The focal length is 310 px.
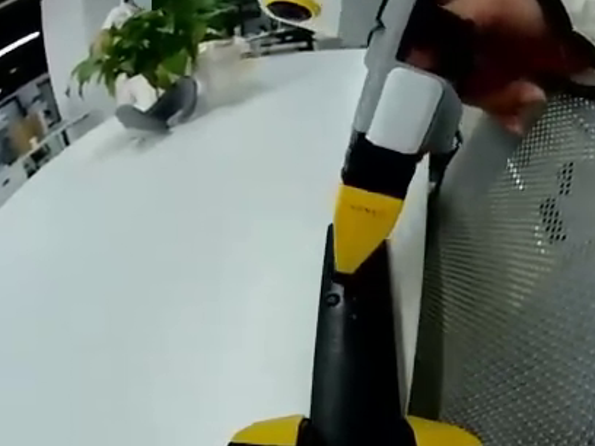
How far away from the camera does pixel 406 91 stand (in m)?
0.097

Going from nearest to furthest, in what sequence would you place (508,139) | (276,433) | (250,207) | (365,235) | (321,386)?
(276,433) < (321,386) < (365,235) < (508,139) < (250,207)

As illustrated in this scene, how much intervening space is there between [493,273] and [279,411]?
5.05 inches

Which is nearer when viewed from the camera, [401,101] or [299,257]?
[401,101]

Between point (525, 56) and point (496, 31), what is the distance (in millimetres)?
18

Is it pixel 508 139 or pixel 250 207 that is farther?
pixel 250 207

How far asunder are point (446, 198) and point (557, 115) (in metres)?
0.103

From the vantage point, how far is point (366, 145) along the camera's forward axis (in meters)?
0.110

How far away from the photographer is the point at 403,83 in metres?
0.096

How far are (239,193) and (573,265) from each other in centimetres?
26.2

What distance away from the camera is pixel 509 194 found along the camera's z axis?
0.140 m

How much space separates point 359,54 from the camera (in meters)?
1.041

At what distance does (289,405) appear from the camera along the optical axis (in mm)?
125

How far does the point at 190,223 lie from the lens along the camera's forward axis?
0.262m

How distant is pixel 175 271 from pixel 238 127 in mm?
294

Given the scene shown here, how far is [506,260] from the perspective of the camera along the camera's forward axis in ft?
0.419

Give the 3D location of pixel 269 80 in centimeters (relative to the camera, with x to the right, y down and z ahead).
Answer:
(-8.7, -36.8, 74.1)

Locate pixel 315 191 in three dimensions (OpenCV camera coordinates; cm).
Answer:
(1.5, -2.7, 26.6)

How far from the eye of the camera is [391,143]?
10.7 cm

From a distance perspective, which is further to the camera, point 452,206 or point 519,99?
point 452,206

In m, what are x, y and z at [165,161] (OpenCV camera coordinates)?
(-0.189, -0.090, 0.404)

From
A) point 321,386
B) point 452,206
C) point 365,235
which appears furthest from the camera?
point 452,206

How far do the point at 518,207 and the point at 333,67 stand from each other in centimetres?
80.2
